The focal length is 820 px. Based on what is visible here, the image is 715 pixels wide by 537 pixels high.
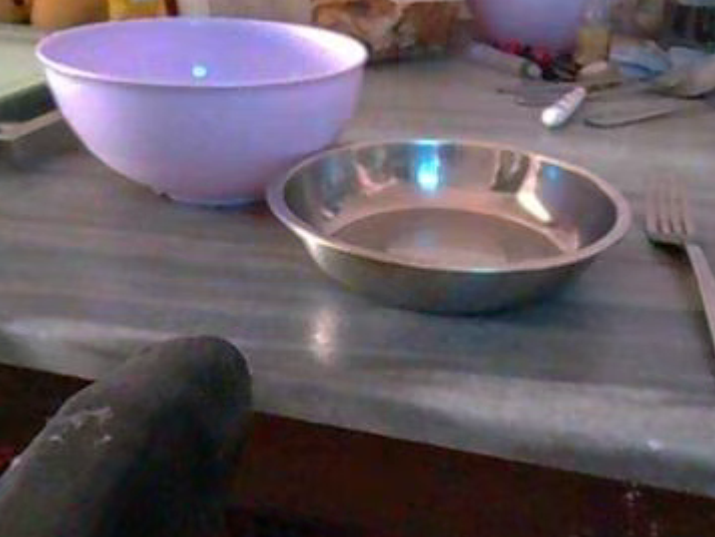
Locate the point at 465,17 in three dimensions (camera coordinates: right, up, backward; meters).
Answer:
(0.098, 0.221, -0.722)

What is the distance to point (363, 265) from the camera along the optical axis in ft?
0.914

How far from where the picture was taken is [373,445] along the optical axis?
26.1cm

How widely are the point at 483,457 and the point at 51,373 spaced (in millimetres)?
155

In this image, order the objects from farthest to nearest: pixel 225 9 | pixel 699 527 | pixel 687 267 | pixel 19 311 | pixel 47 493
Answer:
pixel 225 9
pixel 687 267
pixel 19 311
pixel 699 527
pixel 47 493

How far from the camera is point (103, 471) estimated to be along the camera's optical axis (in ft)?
0.225

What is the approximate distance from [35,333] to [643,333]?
8.44 inches

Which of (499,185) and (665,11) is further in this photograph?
(665,11)

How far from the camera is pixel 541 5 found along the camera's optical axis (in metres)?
0.667

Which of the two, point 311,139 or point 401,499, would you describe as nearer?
point 401,499

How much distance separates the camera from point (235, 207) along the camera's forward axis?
38.2cm

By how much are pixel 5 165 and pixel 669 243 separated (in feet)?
1.075

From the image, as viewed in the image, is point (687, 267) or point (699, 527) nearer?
point (699, 527)

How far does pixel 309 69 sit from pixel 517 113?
7.01 inches

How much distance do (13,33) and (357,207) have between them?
37.7cm

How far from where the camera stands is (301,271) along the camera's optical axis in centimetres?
32.5

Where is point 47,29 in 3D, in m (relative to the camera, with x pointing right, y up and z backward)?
(-0.222, 0.172, -0.630)

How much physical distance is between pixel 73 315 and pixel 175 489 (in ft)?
0.767

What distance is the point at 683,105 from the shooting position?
1.925ft

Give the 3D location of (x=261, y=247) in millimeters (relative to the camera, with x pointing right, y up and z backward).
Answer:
(-39, 8, -345)

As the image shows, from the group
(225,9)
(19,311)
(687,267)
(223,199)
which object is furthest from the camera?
(225,9)

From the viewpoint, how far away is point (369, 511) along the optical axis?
0.277 m

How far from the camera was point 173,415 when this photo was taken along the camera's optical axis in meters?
0.081
